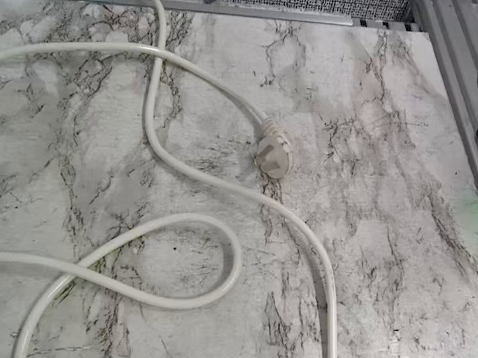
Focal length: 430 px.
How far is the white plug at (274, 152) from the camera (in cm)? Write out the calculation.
Real span ≈ 5.2 cm
Edges: (274, 120), (274, 179)
Apparent span = 179 - 120 = 59 px
Distance = focal length × real span / apparent span = 430 × 5.2 / 59 = 37.9 cm
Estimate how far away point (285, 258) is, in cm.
34.7
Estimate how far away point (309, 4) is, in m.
0.55
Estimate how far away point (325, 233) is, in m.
0.36
